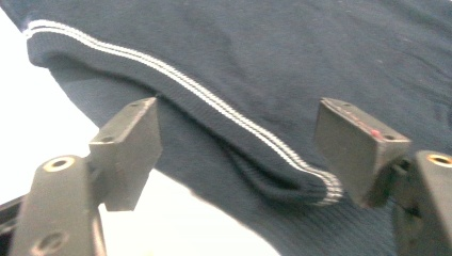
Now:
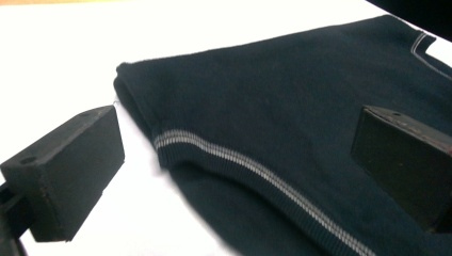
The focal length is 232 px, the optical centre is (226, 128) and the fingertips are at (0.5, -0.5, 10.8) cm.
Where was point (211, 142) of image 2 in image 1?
[101, 40]
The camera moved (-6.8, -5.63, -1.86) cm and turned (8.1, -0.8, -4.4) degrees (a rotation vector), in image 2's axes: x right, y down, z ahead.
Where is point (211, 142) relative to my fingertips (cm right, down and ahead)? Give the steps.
Same point in image 1: (101, 40)
Lens distortion: small
With the camera's turn undone = (101, 40) rotated by (-8.1, 0.8, 4.4) degrees = (116, 68)
Parallax in x = 116 - 211 = -95 px
Pixels from centre = 116 - 226 = -110 px
Depth = (focal length * move right - pixels from centre * move ahead) / parallax = (232 * (-6.8) - (-110) * (-1.86)) / (-95) = (-1577.6 - 204.6) / (-95) = -1782.2 / (-95) = 18.8 cm
Right of the camera = (x - centre x) * depth / focal length = (211 - 226) * 18.8 / 232 = -1.2 cm
Down from the camera = (y - centre y) * depth / focal length = (142 - 128) * 18.8 / 232 = 1.1 cm
From the fingertips = (right, down, depth) - fingertips = (-1.2, 1.1, 18.8) - (0.5, -0.5, 10.8) = (-1.7, 1.6, 8.0) cm
Is that point where the fingertips would close? no
